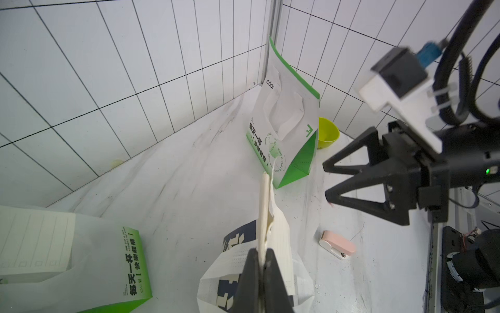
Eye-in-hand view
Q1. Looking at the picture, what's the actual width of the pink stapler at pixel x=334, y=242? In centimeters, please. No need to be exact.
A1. approximately 4 cm

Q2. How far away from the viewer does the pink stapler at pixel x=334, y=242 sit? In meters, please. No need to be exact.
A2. approximately 0.37 m

